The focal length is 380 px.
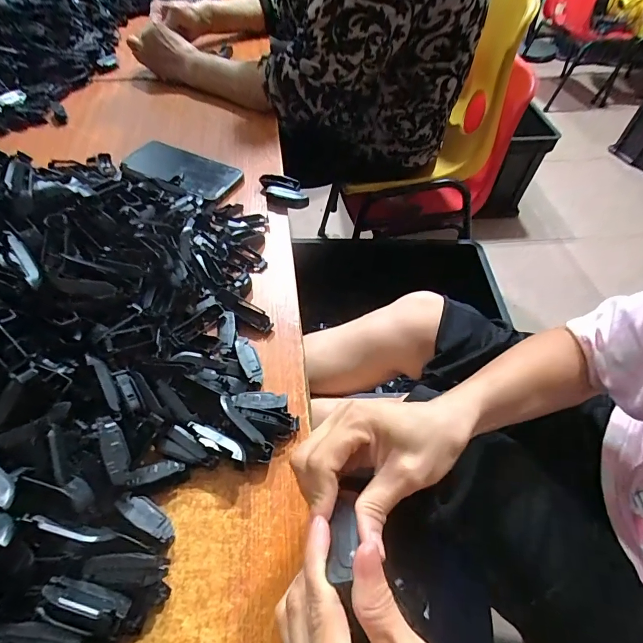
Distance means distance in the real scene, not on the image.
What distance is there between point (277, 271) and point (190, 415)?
190 millimetres

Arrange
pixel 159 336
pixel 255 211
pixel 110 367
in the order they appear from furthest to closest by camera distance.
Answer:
pixel 255 211 > pixel 159 336 > pixel 110 367

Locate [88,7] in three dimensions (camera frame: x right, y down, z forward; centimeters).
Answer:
(-50.3, -67.7, 82.4)

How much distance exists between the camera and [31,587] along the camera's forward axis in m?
0.227

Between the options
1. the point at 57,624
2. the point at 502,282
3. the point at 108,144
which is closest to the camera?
the point at 57,624

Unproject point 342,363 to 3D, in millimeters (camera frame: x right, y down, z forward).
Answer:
(25, 50, 452)

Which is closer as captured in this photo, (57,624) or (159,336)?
(57,624)

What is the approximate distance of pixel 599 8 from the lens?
1.983 metres

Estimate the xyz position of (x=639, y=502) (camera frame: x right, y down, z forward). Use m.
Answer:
(0.261, 0.148, 0.314)

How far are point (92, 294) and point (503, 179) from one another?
1.267m

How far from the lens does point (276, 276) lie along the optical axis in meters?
0.428

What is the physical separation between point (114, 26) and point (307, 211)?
0.722 metres

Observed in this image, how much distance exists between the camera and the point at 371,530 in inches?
8.26

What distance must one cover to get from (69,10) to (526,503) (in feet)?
3.781

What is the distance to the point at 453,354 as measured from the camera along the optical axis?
1.342ft

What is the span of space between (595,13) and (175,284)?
9.154 feet

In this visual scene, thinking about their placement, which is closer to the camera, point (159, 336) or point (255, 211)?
point (159, 336)

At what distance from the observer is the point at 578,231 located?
5.469ft

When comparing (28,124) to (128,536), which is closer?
(128,536)

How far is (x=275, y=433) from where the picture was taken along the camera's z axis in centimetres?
30.6

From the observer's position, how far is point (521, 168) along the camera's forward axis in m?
1.260

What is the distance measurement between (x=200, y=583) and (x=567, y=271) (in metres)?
1.397

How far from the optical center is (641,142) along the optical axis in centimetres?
167.7
